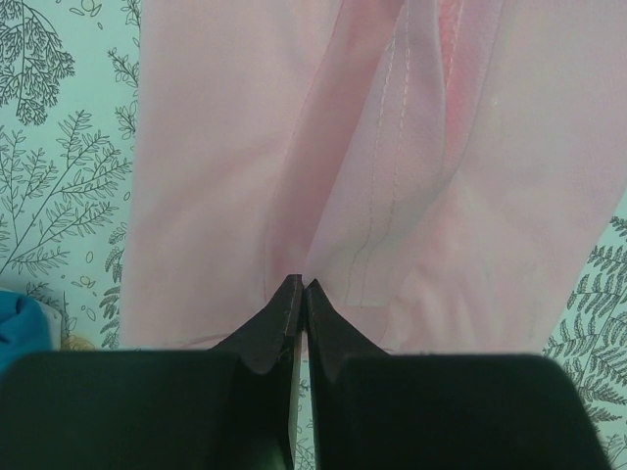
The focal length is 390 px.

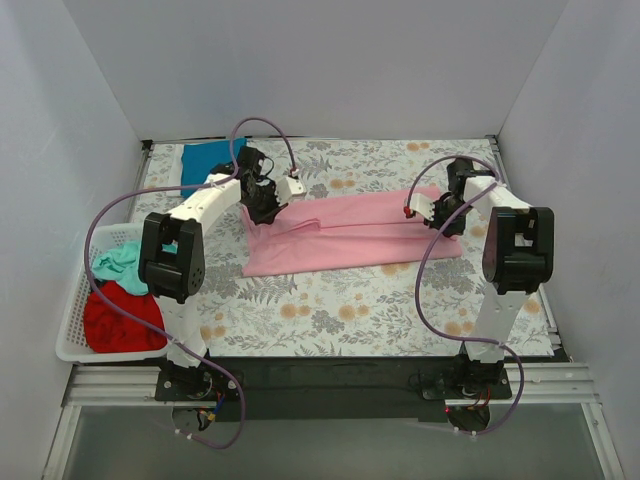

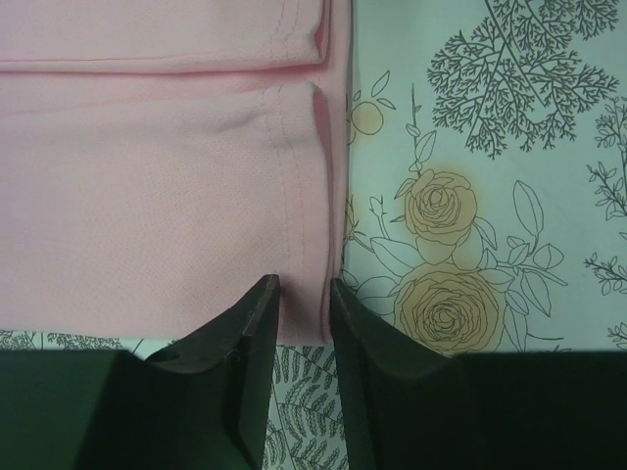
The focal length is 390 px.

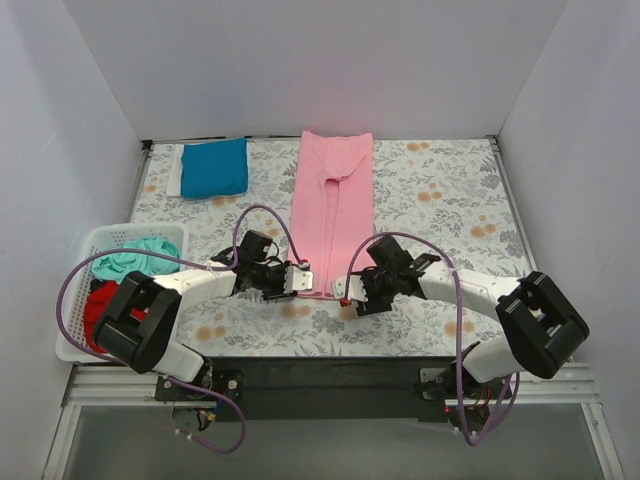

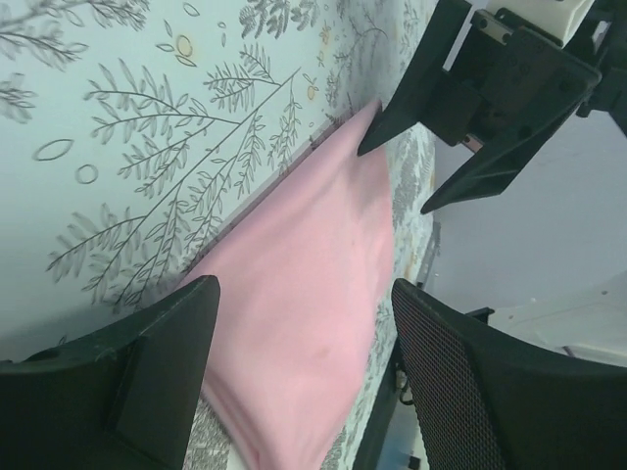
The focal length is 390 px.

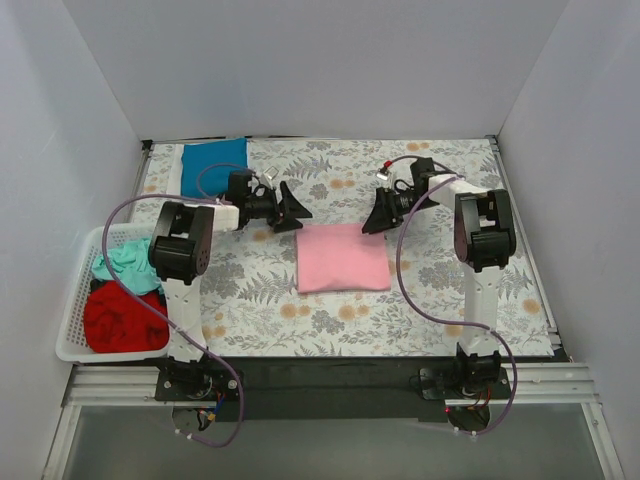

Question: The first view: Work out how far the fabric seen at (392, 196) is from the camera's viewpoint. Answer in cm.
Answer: 17.4

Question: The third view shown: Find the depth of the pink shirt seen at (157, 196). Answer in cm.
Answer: 16.0

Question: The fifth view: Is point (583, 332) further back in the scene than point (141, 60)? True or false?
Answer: True

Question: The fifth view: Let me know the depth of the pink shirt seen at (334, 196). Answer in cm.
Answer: 24.9

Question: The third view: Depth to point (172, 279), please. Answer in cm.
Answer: 16.2

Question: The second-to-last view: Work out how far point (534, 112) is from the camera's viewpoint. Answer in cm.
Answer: 24.2

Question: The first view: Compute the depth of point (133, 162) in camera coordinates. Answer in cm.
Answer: 19.9

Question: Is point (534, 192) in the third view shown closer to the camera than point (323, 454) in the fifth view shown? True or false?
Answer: True

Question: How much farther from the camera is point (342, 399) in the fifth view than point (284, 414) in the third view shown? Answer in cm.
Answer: 11.3

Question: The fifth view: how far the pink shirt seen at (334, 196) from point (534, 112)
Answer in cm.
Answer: 13.8

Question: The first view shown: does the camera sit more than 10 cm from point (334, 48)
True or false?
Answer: True

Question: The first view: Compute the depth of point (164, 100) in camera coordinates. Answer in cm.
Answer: 18.6

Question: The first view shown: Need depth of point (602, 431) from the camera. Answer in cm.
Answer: 22.9

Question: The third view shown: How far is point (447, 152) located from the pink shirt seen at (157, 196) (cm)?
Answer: 11.6

